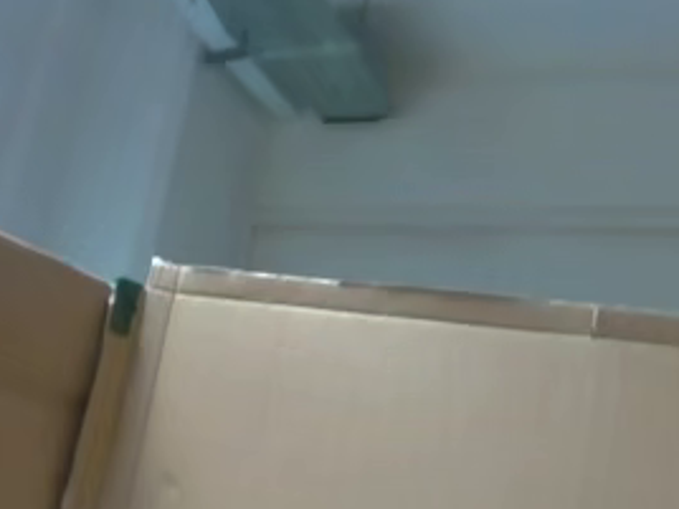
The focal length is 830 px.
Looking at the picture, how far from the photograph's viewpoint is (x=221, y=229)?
292.2cm

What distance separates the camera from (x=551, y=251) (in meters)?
2.59

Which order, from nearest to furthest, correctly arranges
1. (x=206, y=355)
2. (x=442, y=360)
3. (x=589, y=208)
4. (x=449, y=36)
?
(x=442, y=360)
(x=206, y=355)
(x=589, y=208)
(x=449, y=36)

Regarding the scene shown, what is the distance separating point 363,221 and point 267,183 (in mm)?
428

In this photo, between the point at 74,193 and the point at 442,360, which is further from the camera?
the point at 74,193

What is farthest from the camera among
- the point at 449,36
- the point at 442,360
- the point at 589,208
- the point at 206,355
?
the point at 449,36

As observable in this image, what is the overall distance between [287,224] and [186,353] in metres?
2.07

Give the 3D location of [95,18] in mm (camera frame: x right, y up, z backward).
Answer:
(-821, 790, -2894)

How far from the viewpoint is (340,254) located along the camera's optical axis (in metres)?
2.89

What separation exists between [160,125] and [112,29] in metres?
0.44

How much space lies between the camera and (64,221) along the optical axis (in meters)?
2.75

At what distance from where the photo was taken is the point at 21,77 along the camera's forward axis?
271.3 cm

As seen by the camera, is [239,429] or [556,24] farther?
[556,24]

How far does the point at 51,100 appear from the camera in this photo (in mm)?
2781

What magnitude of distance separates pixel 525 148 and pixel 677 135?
0.48 meters

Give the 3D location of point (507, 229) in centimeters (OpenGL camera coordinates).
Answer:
(55.1, 8.1, -267.0)

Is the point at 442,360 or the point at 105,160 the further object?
the point at 105,160

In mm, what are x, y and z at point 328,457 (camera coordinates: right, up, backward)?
(-12, -213, -854)

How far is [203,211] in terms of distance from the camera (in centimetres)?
283.9

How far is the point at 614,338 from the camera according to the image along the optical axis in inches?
31.35

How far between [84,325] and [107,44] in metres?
2.20

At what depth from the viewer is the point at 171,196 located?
8.854ft

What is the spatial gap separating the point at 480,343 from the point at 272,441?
0.25 m
